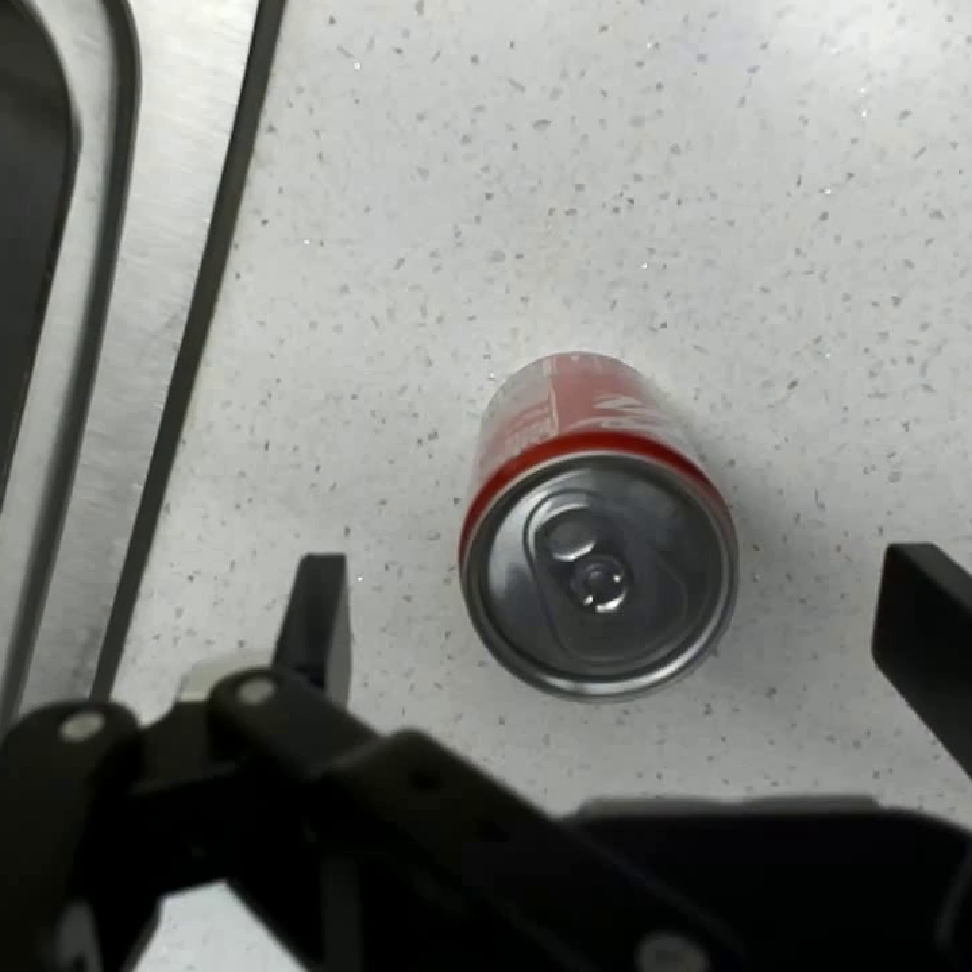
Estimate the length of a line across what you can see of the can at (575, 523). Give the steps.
Real size ~ 5.3 cm
Edges: (469, 504), (736, 554)
Size in the image = sqrt((736 - 469)**2 + (554 - 504)**2) = 272 px
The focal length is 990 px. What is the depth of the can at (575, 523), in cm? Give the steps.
Distance = focal length * real size / size in the image = 990 * 5.3 / 272 = 19.3 cm
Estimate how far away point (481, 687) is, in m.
0.320
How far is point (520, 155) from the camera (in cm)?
27.2
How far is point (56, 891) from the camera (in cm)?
8.3
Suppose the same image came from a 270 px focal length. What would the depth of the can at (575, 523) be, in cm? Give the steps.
Distance = focal length * real size / size in the image = 270 * 5.3 / 272 = 5.3 cm
